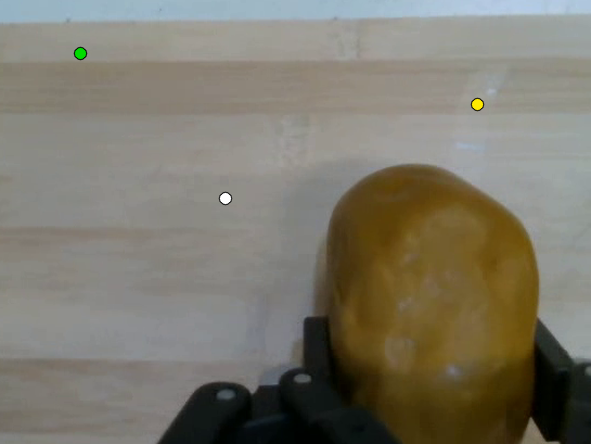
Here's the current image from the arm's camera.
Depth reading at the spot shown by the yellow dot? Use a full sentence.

The distance from the camera to the spot shown by the yellow dot is 25.1 centimetres.

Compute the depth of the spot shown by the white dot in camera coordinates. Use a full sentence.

The camera is separated from the spot shown by the white dot by 24.5 centimetres.

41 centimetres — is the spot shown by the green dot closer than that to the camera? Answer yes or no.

yes

